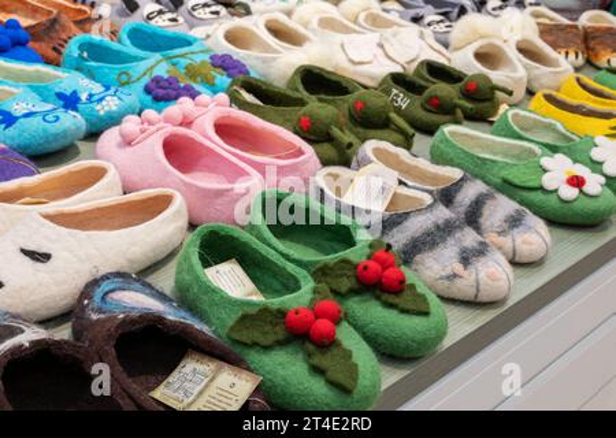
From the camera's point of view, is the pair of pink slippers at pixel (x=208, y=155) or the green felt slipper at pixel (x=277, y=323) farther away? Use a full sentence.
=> Comparing the green felt slipper at pixel (x=277, y=323) with the pair of pink slippers at pixel (x=208, y=155), the object at greater depth is the pair of pink slippers.
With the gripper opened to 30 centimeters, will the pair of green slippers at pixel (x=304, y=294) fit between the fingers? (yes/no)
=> Yes
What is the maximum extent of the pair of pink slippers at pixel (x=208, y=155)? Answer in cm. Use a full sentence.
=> At full length, the pair of pink slippers at pixel (x=208, y=155) measures close to 25.2 centimeters.
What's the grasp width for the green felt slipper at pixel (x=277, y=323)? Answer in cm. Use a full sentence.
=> For the green felt slipper at pixel (x=277, y=323), the width is 9.0 centimeters.
